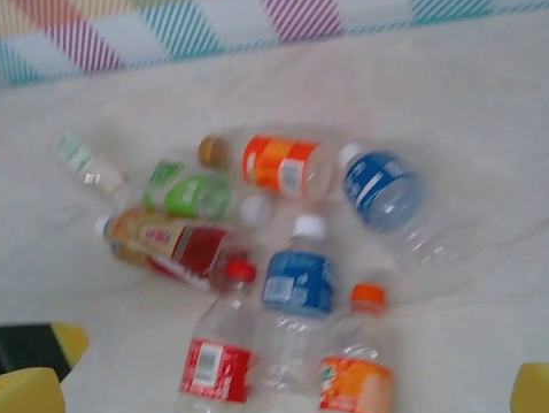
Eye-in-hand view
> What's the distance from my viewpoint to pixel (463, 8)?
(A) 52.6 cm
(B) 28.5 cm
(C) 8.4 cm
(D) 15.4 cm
A
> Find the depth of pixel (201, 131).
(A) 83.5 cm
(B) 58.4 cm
B
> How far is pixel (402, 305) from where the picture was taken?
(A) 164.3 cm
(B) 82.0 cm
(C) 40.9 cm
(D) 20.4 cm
C
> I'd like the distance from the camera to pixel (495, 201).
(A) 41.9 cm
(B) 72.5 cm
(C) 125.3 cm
A
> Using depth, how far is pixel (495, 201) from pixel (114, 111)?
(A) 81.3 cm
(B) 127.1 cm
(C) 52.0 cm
C
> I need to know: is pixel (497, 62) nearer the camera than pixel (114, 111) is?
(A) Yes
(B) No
A
